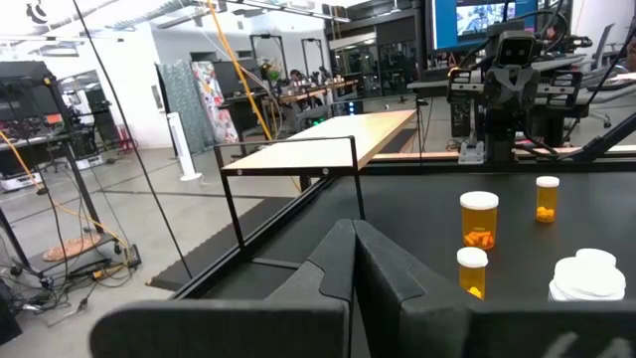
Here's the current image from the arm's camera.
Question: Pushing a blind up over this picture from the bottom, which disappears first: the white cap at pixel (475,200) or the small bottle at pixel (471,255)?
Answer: the small bottle

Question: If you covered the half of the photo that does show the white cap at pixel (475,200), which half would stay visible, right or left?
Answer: left

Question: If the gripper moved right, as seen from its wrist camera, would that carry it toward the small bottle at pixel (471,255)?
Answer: yes

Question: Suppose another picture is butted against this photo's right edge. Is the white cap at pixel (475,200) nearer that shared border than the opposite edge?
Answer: yes

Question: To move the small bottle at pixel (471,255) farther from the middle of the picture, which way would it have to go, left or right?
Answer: right

